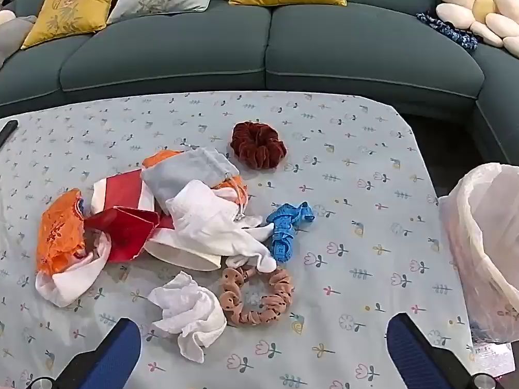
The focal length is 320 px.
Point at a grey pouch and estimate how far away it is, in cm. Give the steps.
Pixel: (186, 173)
Endpoints: (150, 190), (224, 155)
Size in pixels = sqrt((224 - 150)**2 + (190 - 155)**2) = 82 px
True size ~ 9.5 cm
Distance = focal length * true size / size in pixels = 320 * 9.5 / 82 = 37.1 cm
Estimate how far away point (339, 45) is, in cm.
78.2
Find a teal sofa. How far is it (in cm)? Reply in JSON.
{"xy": [261, 57], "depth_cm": 81.2}
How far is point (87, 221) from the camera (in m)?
0.32
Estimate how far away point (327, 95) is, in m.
0.52
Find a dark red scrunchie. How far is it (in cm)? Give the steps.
Pixel: (259, 145)
Endpoints: (231, 140), (286, 152)
Size in pixels = sqrt((286 - 231)**2 + (152 - 140)**2) = 56 px
True size ~ 7.6 cm
Distance = focal length * true size / size in pixels = 320 * 7.6 / 56 = 43.4 cm
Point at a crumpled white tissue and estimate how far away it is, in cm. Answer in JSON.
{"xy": [191, 315], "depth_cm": 27.1}
